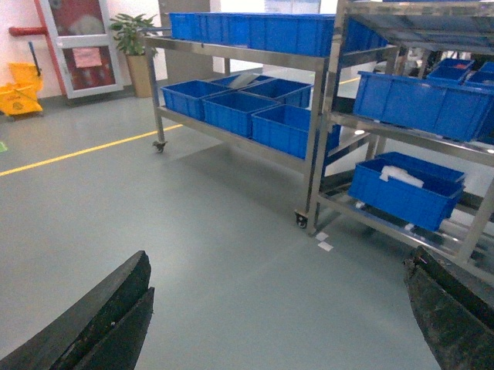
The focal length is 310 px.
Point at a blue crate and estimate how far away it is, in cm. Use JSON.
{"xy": [457, 112], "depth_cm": 106.0}
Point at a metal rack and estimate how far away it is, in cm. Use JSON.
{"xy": [431, 26], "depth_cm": 112.8}
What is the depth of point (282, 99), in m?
2.141
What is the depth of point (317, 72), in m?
1.318
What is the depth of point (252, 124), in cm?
182.5
